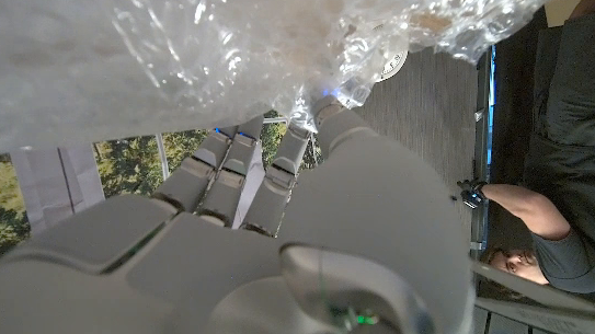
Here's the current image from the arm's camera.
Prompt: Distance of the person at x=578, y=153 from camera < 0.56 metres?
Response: no

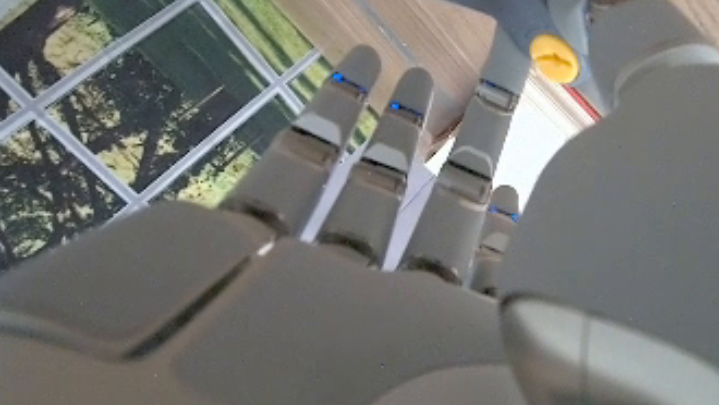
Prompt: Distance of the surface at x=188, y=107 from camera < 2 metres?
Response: yes

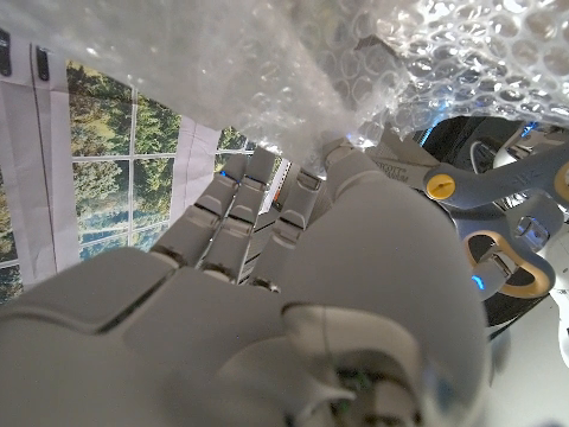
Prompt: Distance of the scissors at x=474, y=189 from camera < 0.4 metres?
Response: yes

